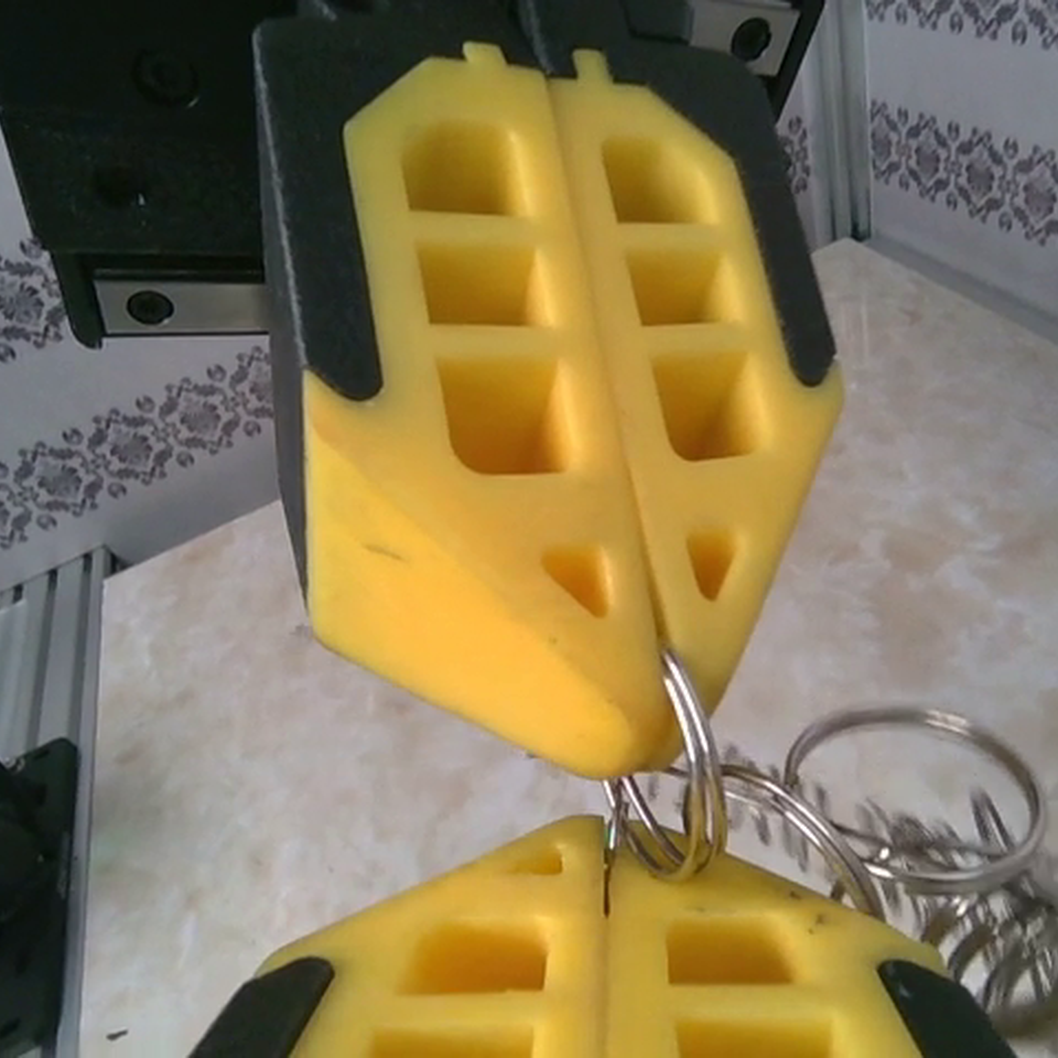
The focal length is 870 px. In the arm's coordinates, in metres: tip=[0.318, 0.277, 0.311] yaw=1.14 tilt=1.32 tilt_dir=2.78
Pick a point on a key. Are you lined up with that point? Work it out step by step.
Key: pixel (609, 838)
Going straight down, the gripper lands at: (610, 865)
Gap right in the picture ≈ 0.002 m
Gap up in the picture ≈ -0.002 m
Picture right, in the arm's axes = (cos(yaw), sin(yaw)) = (cos(1.14), sin(1.14)) = (0.418, 0.909)
Picture up, in the arm's axes = (-sin(yaw), cos(yaw)) = (-0.909, 0.418)
Move = gap right × picture right + gap up × picture up = 0.002 × (0.418, 0.909) + (-0.002) × (-0.909, 0.418) = (0.003, 0.001) m
Goal = tip + move = (0.318, 0.277) + (0.003, 0.001) = (0.321, 0.278) m
Distance to move = √(0.003² + 0.001²) = 0.003 m
Lined up (within 0.02 m)? 0.003 < 0.02, so yes
